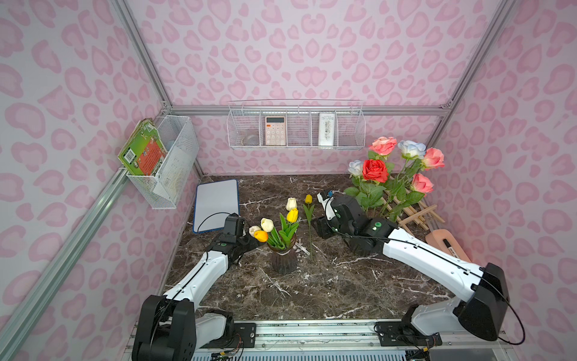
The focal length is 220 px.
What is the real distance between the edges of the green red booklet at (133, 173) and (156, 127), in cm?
17.9
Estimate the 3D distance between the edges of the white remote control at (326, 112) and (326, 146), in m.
0.14
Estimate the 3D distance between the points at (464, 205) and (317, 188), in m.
0.64
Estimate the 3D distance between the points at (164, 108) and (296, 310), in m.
0.95
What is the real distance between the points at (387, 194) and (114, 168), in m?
0.87
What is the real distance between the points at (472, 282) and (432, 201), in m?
0.82
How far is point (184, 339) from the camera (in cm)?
41.0
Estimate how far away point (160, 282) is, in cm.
91.7
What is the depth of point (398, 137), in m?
1.11
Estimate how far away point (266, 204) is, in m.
1.10
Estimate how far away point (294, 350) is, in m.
0.72
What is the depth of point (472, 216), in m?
0.90
